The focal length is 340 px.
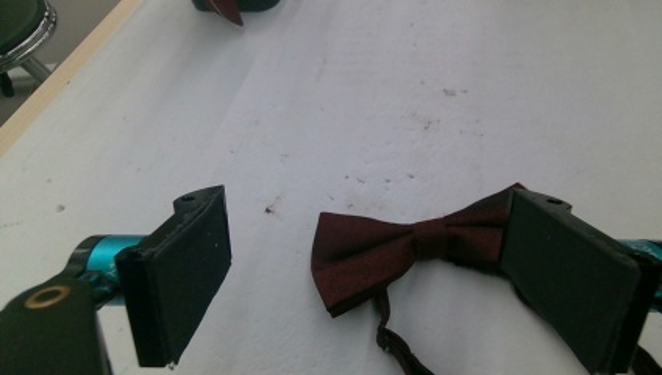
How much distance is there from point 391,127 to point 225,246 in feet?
0.532

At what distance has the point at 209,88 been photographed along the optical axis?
0.278 m

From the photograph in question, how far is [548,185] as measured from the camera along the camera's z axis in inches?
7.40

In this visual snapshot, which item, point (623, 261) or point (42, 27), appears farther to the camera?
point (42, 27)

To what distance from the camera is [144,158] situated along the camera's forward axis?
0.250 metres

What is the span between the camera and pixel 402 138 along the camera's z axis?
221mm

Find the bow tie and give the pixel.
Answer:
[375,252]

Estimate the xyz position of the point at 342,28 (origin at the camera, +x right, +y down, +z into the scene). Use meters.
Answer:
(0.010, -0.136, 0.290)

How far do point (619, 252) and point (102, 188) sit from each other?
28.2 centimetres

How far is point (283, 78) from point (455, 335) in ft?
0.702

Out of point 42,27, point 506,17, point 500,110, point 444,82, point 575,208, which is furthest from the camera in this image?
point 42,27

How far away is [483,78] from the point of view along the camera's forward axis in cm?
23.6

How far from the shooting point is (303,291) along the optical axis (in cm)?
18.0

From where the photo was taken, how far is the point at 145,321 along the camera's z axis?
6.4 cm

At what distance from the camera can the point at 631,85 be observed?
214 mm

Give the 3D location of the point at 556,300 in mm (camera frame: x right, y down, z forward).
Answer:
(52, 26, 77)

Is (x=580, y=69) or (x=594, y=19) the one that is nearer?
(x=580, y=69)

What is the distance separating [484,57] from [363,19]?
10.8 cm
